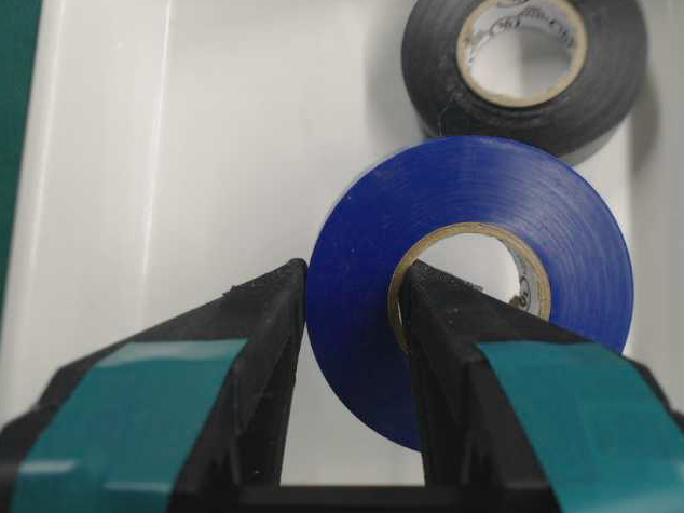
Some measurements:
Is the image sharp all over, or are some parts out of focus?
Slightly soft, especially near the edges

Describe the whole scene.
Two rolls of tape, one blue and one black, lie towards the right side of a white tray. Two black gripper fingers with teal sections reach in from the bottom, one on each side of the blue roll's band. A strip of dark green surface shows beyond the tray at the left.

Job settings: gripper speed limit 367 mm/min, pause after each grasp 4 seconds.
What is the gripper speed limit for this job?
367 mm/min

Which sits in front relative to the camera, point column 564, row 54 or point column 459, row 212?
point column 459, row 212

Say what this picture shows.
A gripper with black and teal fingers is at a roll of blue tape in a white tray, with a roll of black tape beside it.

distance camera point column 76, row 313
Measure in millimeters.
~222 mm

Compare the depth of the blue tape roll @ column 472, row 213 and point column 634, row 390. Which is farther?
the blue tape roll @ column 472, row 213

